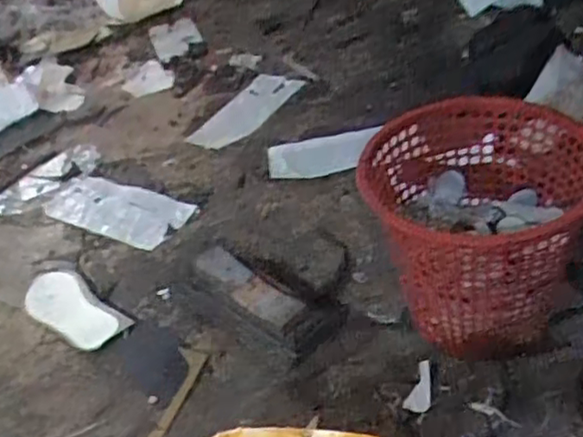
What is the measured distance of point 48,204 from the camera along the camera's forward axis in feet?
4.07

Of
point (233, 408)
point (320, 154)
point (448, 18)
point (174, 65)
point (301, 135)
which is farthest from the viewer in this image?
point (174, 65)

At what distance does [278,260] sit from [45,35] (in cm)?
126.3

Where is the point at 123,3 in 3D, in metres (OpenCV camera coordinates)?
(-0.494, -0.631, 1.963)

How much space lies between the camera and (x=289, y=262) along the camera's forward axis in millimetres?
1001

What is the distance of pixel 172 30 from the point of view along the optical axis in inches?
74.41

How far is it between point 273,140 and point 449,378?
657 millimetres

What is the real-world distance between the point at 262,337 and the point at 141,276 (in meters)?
0.28

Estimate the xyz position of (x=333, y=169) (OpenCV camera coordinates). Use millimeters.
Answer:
(76, -87, 1178)

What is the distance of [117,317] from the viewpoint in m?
0.97

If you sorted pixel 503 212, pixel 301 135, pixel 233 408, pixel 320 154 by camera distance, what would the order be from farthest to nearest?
pixel 301 135 > pixel 320 154 > pixel 233 408 > pixel 503 212

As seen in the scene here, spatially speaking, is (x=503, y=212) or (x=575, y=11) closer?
(x=503, y=212)

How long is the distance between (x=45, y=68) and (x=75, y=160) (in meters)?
0.48

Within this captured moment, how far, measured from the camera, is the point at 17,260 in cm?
113.4

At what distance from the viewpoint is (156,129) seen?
4.596ft

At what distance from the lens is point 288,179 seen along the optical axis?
3.870ft

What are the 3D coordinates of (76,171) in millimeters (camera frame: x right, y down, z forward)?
(-431, -94, 1344)

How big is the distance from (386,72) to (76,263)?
766 mm

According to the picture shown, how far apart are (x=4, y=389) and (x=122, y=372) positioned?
17.2 centimetres

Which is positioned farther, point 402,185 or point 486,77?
point 486,77

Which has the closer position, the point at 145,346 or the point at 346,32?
the point at 145,346

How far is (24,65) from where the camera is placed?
5.905ft

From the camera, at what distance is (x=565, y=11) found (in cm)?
148.2
